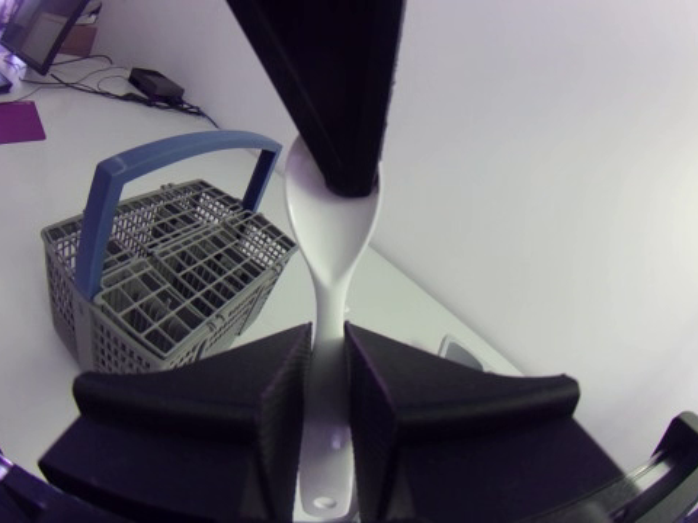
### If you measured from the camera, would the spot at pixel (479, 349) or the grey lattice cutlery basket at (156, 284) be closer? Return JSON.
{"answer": "grey lattice cutlery basket at (156, 284)"}

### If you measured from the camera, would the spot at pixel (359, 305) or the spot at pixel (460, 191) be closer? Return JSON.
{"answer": "spot at pixel (359, 305)"}

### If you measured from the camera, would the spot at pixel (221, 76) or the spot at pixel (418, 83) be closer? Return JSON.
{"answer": "spot at pixel (418, 83)"}

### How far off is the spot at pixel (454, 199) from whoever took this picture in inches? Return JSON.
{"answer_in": 26.4}

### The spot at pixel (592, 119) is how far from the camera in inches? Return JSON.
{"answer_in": 19.3}

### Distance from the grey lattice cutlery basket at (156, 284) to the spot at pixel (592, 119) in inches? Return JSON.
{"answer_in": 29.8}

